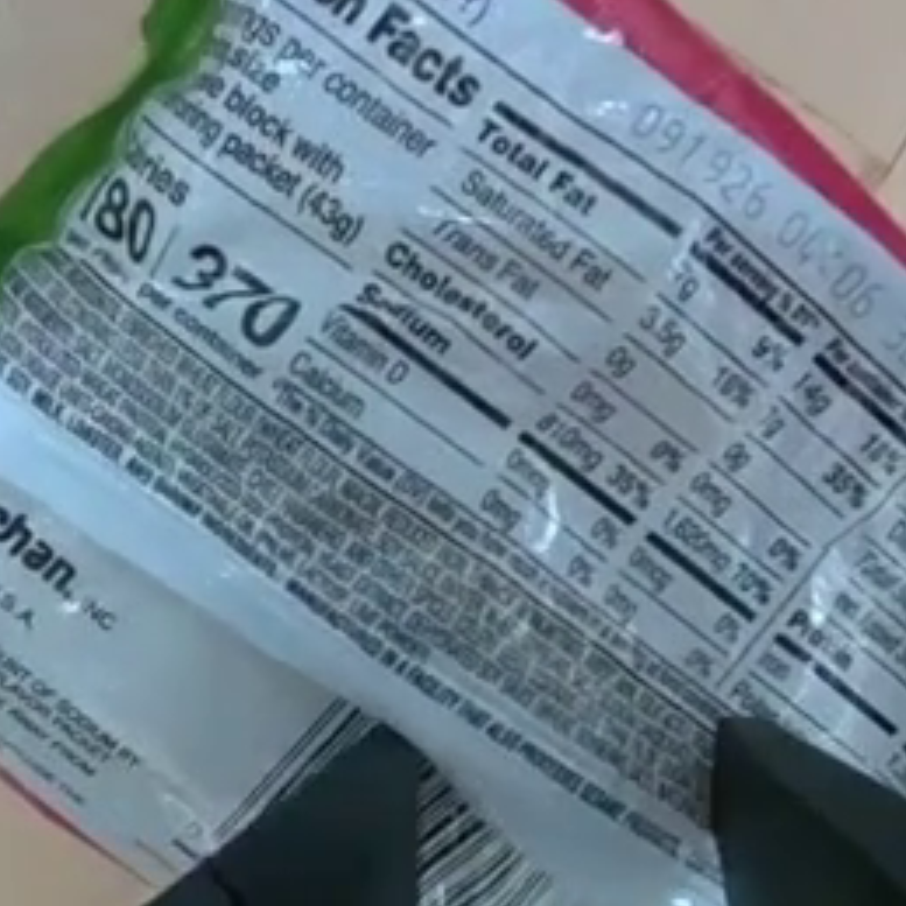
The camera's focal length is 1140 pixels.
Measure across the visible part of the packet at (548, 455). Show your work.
Real size ≈ 9.6 cm
Endpoints: (144, 872), (833, 162)
Size in pixels = sqrt((833 - 144)^2 + (872 - 162)^2) = 989 px
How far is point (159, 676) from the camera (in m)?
0.10
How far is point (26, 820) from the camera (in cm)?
14.8
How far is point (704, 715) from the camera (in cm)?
10.5
